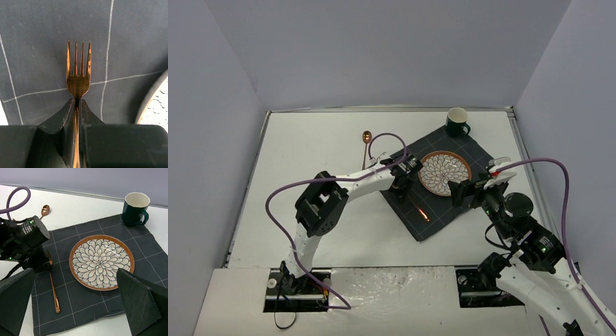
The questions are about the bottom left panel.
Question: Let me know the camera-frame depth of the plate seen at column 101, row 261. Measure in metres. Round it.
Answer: 0.47 m

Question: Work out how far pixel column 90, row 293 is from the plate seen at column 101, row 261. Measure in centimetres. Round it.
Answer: 12 cm

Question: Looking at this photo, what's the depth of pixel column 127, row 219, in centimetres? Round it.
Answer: 54 cm

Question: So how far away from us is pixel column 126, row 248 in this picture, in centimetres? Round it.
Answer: 47 cm

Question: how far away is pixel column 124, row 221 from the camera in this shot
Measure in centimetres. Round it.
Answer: 56 cm

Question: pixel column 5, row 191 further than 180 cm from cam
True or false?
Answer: False

